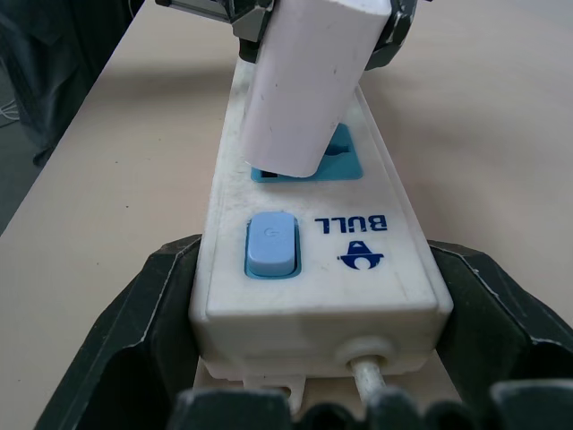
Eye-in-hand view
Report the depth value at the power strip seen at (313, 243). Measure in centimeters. I'd estimate 8.4 centimeters.
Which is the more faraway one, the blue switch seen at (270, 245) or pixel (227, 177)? That would be pixel (227, 177).
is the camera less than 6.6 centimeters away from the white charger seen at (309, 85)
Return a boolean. false
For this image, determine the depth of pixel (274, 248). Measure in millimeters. The depth is 79 millimeters.
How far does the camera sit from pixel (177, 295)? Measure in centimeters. Somewhere near 6.9 centimeters.
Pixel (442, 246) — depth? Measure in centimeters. 8.5 centimeters or so.
